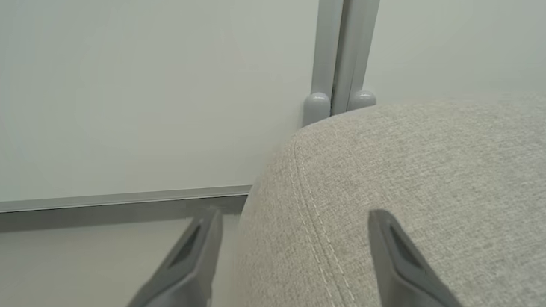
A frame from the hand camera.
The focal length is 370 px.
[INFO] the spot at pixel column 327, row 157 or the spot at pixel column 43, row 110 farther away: the spot at pixel column 43, row 110
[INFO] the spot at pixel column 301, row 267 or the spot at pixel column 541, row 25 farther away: the spot at pixel column 541, row 25
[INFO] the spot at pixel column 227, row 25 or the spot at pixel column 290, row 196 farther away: the spot at pixel column 227, row 25
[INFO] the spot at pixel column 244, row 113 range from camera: 53.3 centimetres
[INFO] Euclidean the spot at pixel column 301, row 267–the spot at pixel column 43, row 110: 45.9 centimetres
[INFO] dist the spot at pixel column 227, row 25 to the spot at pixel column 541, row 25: 44.8 centimetres
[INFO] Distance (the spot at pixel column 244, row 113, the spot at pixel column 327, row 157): 32.7 centimetres
